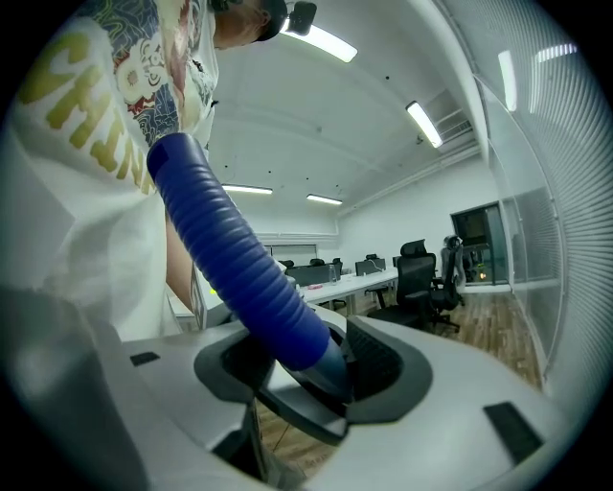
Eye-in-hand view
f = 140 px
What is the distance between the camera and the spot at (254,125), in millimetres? 2119 millimetres
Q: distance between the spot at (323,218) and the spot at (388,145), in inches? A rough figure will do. 134 inches
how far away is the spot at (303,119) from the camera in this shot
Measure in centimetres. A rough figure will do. 217 centimetres
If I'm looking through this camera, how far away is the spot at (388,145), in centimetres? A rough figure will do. 280 centimetres
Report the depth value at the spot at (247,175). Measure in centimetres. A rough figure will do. 353 centimetres
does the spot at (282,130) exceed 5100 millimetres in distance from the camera No
